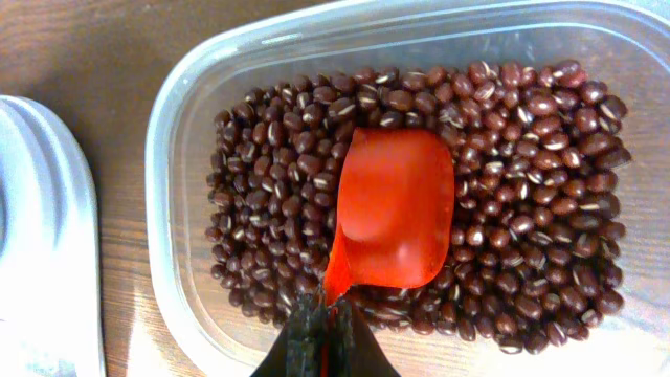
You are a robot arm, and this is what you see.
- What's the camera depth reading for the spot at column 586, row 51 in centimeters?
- 13.2 cm.
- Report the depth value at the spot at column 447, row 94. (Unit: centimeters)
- 10.9 cm.
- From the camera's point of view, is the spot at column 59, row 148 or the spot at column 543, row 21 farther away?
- The spot at column 59, row 148.
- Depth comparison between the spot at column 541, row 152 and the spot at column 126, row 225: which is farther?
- The spot at column 126, row 225.
